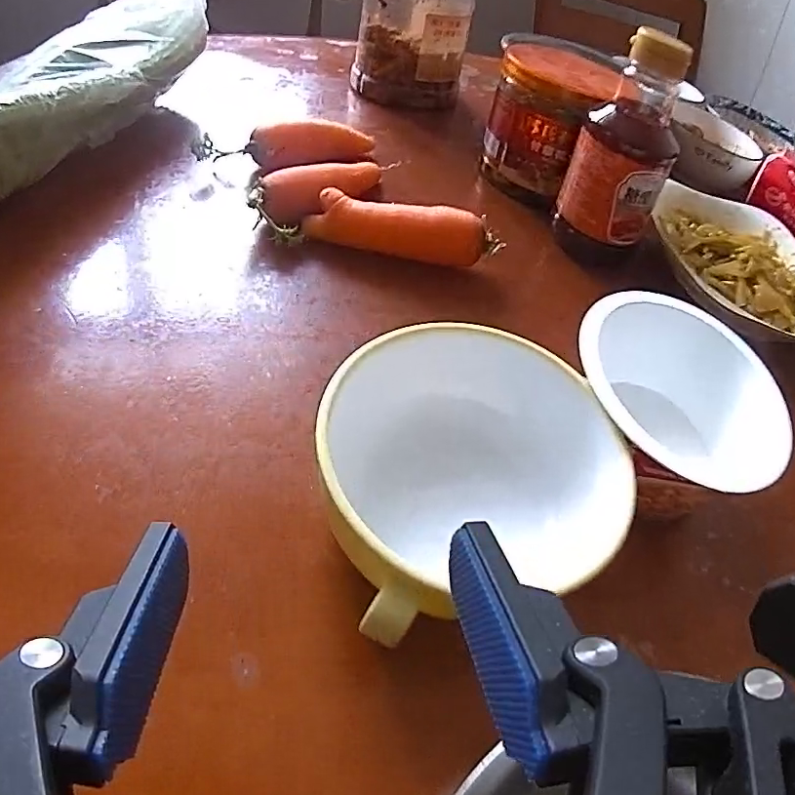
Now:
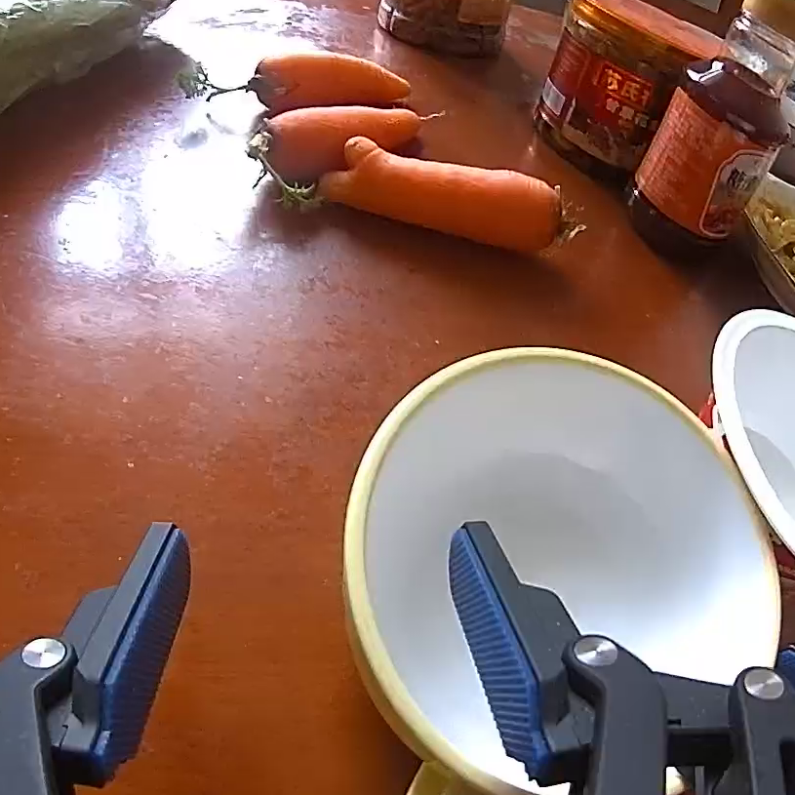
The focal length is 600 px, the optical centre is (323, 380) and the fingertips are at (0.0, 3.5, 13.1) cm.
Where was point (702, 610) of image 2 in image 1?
[584, 506]
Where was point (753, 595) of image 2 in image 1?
[617, 491]
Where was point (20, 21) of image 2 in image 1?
[65, 101]
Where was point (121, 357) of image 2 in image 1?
[146, 372]
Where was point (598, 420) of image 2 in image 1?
[493, 375]
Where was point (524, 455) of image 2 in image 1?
[442, 400]
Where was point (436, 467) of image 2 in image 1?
[373, 415]
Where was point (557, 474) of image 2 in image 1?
[469, 415]
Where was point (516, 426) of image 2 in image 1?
[434, 379]
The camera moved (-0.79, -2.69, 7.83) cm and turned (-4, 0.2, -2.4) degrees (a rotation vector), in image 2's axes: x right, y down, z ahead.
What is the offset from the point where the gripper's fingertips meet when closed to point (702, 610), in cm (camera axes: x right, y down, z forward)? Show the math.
Same point in image 1: (584, 506)
Lens distortion: too large to triangulate
Depth by eye ≈ 12.6 cm
Right of the camera ≈ 10.0 cm
Down from the camera ≈ 6.0 cm
From the fingertips = (right, down, depth) − fingertips = (10.0, 6.0, 12.6) − (0.0, 3.5, 13.1) = (10.0, 2.5, -0.5) cm
If I closed now, would that point be between the fingertips? no
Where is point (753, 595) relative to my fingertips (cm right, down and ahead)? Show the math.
Same point in image 1: (617, 491)
Lens distortion: too large to triangulate
Depth by eye ≈ 11.5 cm
Right of the camera ≈ 10.8 cm
Down from the camera ≈ 5.4 cm
From the fingertips = (right, down, depth) − fingertips = (10.8, 5.4, 11.5) − (0.0, 3.5, 13.1) = (10.8, 1.9, -1.6) cm
If I closed now, would that point be between the fingertips? no
